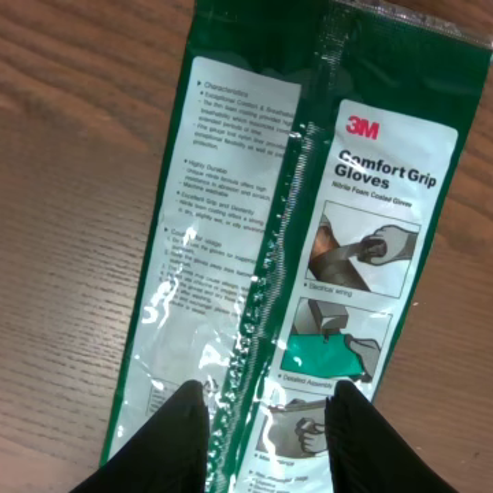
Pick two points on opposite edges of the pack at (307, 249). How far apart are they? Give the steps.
Real span ≈ 13.3 cm
Opposite edges: (155, 212), (418, 276)
Apparent span = √((418 − 155)² + (276 − 212)²) = 271 px
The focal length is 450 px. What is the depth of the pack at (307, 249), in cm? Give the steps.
Distance = focal length × real span ÷ apparent span = 450 × 13.3 ÷ 271 = 22.1 cm
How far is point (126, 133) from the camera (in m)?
0.211
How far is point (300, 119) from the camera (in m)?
0.203
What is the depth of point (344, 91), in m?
0.204
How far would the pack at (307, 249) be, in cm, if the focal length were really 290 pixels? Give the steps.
Distance = focal length × real span ÷ apparent span = 290 × 13.3 ÷ 271 = 14.2 cm
